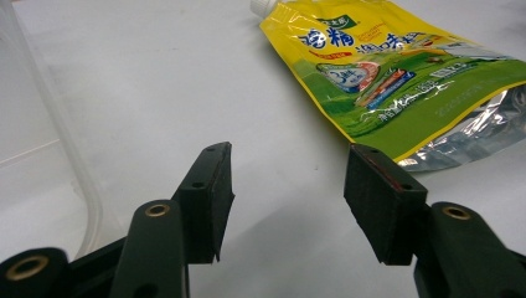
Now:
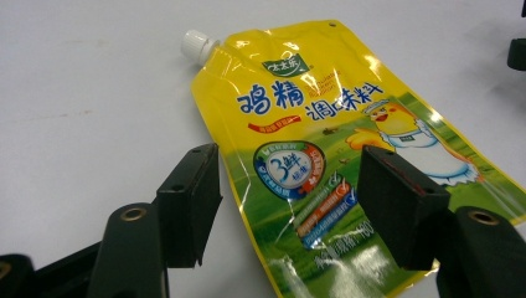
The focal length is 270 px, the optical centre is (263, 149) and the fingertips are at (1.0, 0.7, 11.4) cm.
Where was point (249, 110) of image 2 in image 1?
[308, 45]
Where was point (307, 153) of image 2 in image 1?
[361, 67]
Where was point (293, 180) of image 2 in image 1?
[351, 83]
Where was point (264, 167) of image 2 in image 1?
[326, 73]
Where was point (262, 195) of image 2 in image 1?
[326, 86]
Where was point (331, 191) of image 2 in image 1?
[388, 77]
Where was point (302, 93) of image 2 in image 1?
[352, 37]
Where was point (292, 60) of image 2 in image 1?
[341, 19]
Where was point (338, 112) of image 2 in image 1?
[385, 49]
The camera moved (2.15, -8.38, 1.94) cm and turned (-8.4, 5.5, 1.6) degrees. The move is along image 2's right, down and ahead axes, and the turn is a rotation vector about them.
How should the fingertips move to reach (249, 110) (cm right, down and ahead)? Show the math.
Same point in image 1: (308, 45)
Lens distortion: small
Without the rotation = (308, 45) rotated by (8.4, -5.5, -1.6) degrees = (280, -3)
Disparity in y = -3 - 110 = -113 px
Pixels from centre = -3 - 149 = -152 px
Depth = (focal length · move down - pixels from centre · move ahead) / disparity = (270 · (-8.38) - (-152) · 1.94) / (-113) = (-2262.6 - (-294.88)) / (-113) = -1967.72 / (-113) = 17.4 cm
Right of the camera = (x - centre x) · depth / focal length = (249 - 263) · 17.4 / 270 = -0.9 cm
Down from the camera = (y - centre y) · depth / focal length = (110 - 149) · 17.4 / 270 = -2.5 cm
From the fingertips = (right, down, depth) - fingertips = (-0.9, -2.5, 17.4) - (1.0, 0.7, 11.4) = (-1.9, -3.2, 6.0) cm
Would closing now pinch that exact spot? no
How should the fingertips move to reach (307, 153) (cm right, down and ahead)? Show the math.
Same point in image 1: (361, 67)
Lens distortion: small
Without the rotation = (361, 67) rotated by (8.4, -5.5, -1.6) degrees = (334, 22)
Disparity in y = 22 - 153 = -131 px
Pixels from centre = 22 - 149 = -127 px
Depth = (focal length · move down - pixels from centre · move ahead) / disparity = (270 · (-8.38) - (-127) · 1.94) / (-131) = (-2262.6 - (-246.38)) / (-131) = -2016.22 / (-131) = 15.4 cm
Right of the camera = (x - centre x) · depth / focal length = (307 - 263) · 15.4 / 270 = 2.5 cm
Down from the camera = (y - centre y) · depth / focal length = (153 - 149) · 15.4 / 270 = 0.2 cm
From the fingertips = (right, down, depth) - fingertips = (2.5, 0.2, 15.4) - (1.0, 0.7, 11.4) = (1.5, -0.5, 4.0) cm
Would closing now pinch that exact spot? no
